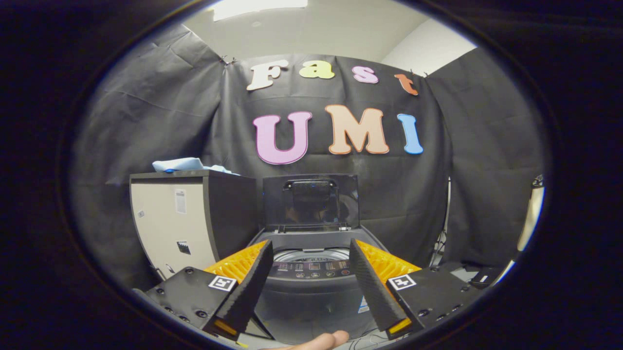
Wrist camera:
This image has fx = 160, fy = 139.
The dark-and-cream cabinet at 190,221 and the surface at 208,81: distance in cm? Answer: 93.1 cm
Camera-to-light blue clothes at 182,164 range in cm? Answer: 27.0 cm
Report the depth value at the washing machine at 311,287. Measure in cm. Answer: 24.3 cm
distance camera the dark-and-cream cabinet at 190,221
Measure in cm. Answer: 23.7 cm
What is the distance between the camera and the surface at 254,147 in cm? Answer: 73.2 cm
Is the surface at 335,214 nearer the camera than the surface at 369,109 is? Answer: yes
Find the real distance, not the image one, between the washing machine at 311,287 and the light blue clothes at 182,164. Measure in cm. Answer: 40.7 cm
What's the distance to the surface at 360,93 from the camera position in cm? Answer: 77.3 cm
